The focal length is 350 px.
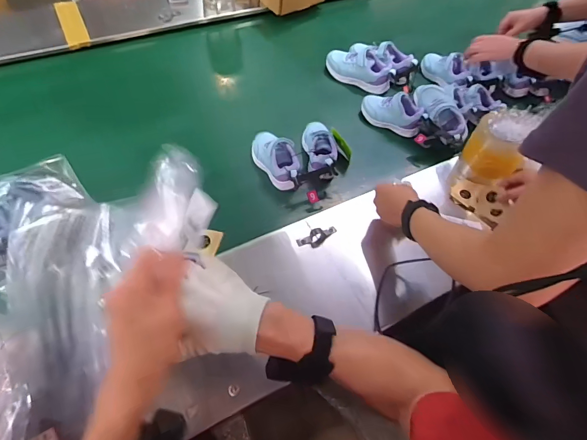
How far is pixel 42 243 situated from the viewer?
46.3 cm

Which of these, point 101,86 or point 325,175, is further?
point 101,86

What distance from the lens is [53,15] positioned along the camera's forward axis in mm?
1015

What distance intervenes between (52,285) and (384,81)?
2.805 ft

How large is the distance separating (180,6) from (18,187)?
0.782 metres

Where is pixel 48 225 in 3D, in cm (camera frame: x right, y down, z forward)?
(-32.9, 0.8, 47.3)

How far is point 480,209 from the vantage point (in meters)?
0.691

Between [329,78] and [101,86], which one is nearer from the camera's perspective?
[329,78]

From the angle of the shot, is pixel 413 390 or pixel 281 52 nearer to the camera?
pixel 413 390

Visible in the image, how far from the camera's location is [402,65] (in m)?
0.933

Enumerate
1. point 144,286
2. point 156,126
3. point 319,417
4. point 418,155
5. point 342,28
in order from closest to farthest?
point 144,286
point 319,417
point 418,155
point 342,28
point 156,126

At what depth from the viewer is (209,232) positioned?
0.497 metres

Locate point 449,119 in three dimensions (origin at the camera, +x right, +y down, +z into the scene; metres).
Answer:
(0.360, -0.231, 0.812)

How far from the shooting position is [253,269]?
62.8 centimetres

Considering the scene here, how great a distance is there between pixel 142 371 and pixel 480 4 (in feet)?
5.806

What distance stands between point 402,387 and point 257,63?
0.950 m

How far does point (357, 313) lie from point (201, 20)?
3.322 feet

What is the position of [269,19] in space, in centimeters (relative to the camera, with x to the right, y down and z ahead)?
(-7.8, -64.7, 113.3)

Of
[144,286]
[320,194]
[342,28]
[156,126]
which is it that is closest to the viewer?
[144,286]

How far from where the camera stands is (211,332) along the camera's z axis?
1.230 feet

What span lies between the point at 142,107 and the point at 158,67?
5.67 inches

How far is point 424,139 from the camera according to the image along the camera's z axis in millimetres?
801

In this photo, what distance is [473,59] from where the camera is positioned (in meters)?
0.915
